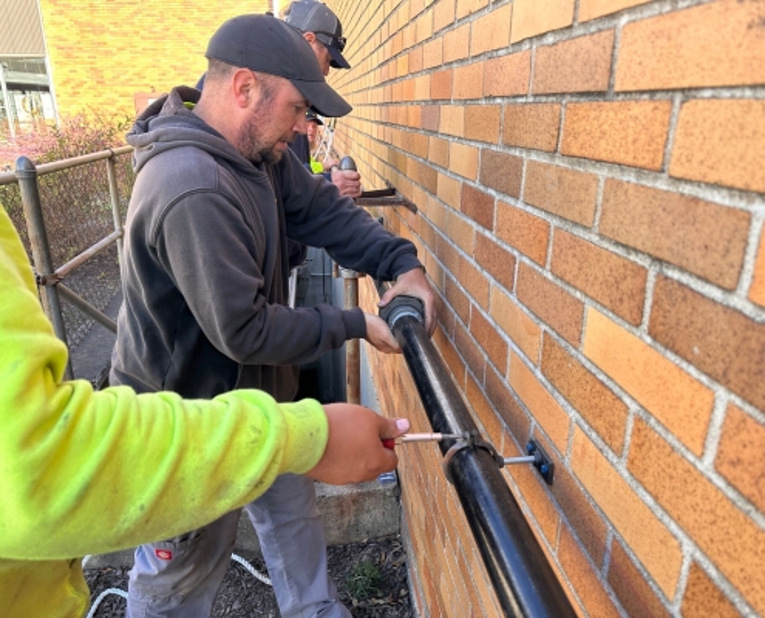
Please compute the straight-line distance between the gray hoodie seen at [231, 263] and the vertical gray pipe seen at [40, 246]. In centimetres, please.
133.6
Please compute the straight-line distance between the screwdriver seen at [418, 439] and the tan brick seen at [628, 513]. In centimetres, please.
30.1
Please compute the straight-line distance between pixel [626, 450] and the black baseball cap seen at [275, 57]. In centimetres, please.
99.7
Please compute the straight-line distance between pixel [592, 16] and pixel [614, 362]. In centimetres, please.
42.2
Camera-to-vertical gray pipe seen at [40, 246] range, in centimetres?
261.0
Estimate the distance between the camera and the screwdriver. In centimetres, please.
121.8
